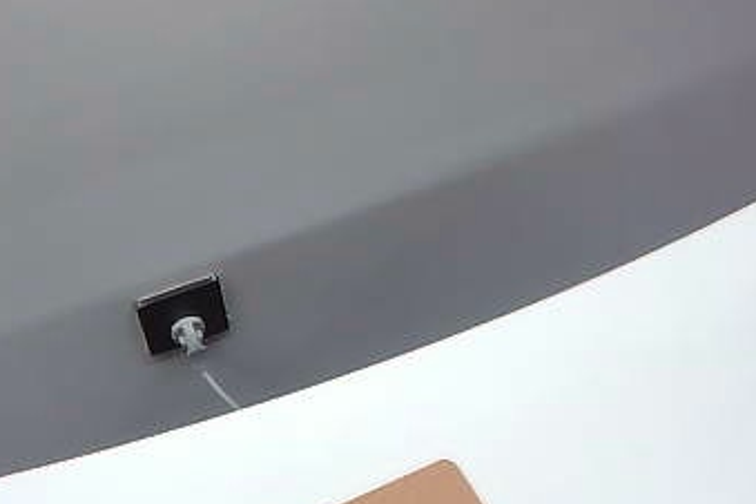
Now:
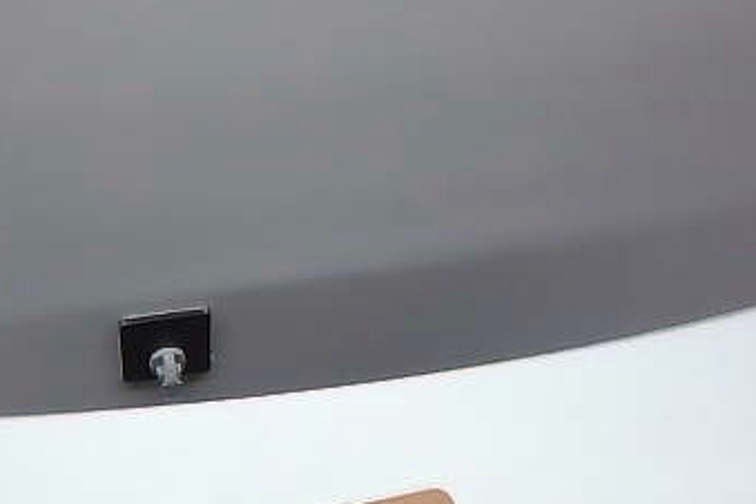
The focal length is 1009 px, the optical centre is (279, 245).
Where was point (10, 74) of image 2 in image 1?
out of view
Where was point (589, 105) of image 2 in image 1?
[547, 17]
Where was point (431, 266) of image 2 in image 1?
[423, 195]
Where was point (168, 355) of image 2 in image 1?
[187, 324]
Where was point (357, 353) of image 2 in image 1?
[369, 286]
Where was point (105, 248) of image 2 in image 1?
[111, 245]
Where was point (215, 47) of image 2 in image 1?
[174, 45]
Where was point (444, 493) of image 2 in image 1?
[451, 464]
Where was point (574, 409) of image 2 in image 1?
[560, 358]
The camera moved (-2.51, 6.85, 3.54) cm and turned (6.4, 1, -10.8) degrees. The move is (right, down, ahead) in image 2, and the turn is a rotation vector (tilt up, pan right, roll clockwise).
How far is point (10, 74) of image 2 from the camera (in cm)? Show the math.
Same point in image 1: out of view, so can't triangulate
Estimated depth ~ 75.0 cm
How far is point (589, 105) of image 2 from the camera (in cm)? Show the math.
Same point in image 1: (547, 17)
Lens distortion: small
Corrected for the turn = (547, 17) rotated by (-6.4, -1, 10.8) degrees = (551, 184)
Shift in y = 184 - 105 = 79 px
Pixels from centre = 184 - 245 = -61 px
Depth = (focal length * move down - pixels from centre * move ahead) / shift = (1009 * 6.85 - (-61) * 3.54) / 79 = (6911.65 - (-215.94)) / 79 = 7127.59 / 79 = 90.2 cm
